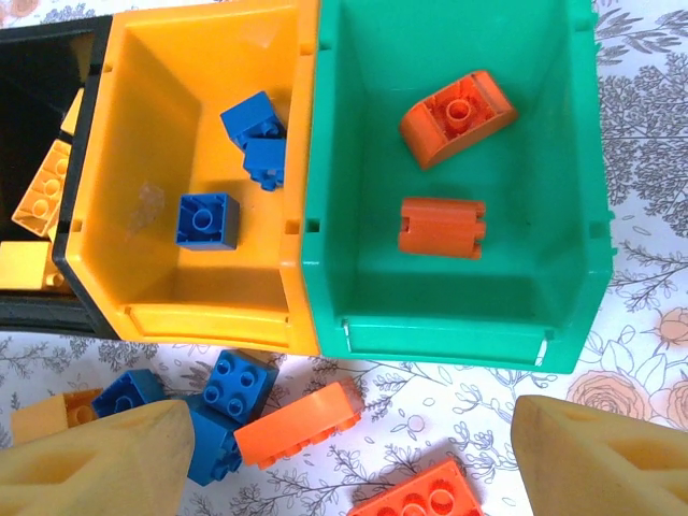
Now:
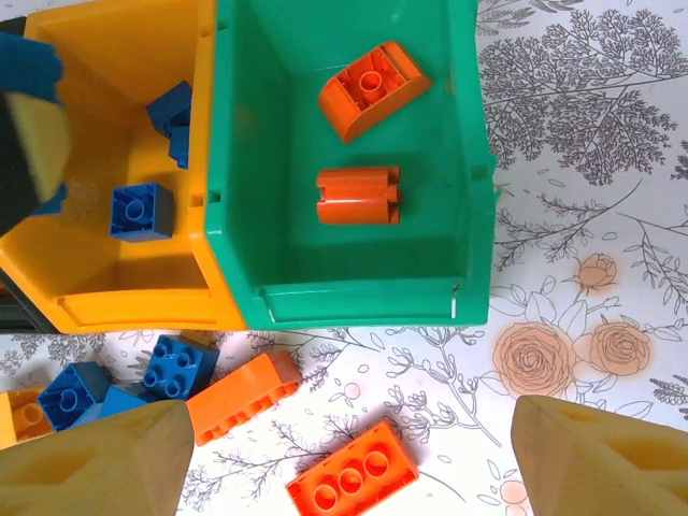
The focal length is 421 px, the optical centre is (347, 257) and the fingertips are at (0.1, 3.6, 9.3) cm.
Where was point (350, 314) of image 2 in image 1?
[433, 352]
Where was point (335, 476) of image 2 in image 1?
[398, 510]
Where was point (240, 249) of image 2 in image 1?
[330, 280]
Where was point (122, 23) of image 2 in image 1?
[213, 30]
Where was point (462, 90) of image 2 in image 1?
[583, 140]
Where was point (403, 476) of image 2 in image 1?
out of view
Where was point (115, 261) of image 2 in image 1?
[174, 268]
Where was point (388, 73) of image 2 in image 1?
[478, 103]
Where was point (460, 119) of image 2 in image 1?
[580, 173]
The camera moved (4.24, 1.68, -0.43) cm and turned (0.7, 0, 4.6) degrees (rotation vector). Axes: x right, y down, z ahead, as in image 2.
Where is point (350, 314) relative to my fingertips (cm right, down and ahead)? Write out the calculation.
In image 1: (433, 352)
Lens distortion: small
With the camera's turn undone = (433, 352) rotated by (-0.7, 0, -4.6) degrees = (441, 350)
Shift in x = 441 - 350 = 91 px
Pixels from centre = 441 - 347 = 94 px
Depth = (focal length * move right - pixels from centre * move ahead) / shift = (421 * 4.24 - 94 * (-0.43)) / 91 = (1785.04 - (-40.42)) / 91 = 1825.46 / 91 = 20.1 cm
Right of the camera = (x - centre x) * depth / focal length = (350 - 347) * 20.1 / 421 = 0.1 cm
Down from the camera = (y - centre y) * depth / focal length = (314 - 257) * 20.1 / 421 = 2.7 cm
Offset = (right, down, depth) - fingertips = (0.1, 2.7, 20.1) - (0.1, 3.6, 9.3) = (0.0, -0.9, 10.8) cm
Between the fingers? no
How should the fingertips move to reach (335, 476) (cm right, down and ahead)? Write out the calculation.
In image 1: (398, 510)
Lens distortion: small
With the camera's turn undone = (398, 510) rotated by (-0.7, 0, -4.6) degrees = (419, 512)
Shift in x = 419 - 335 = 84 px
Pixels from centre = 419 - 347 = 72 px
Depth = (focal length * move right - pixels from centre * move ahead) / shift = (421 * 4.24 - 72 * (-0.43)) / 84 = (1785.04 - (-30.96)) / 84 = 1816 / 84 = 21.6 cm
Right of the camera = (x - centre x) * depth / focal length = (335 - 347) * 21.6 / 421 = -0.6 cm
Down from the camera = (y - centre y) * depth / focal length = (476 - 257) * 21.6 / 421 = 11.2 cm
Offset = (right, down, depth) - fingertips = (-0.6, 11.2, 21.6) - (0.1, 3.6, 9.3) = (-0.7, 7.6, 12.3) cm
Between the fingers? no
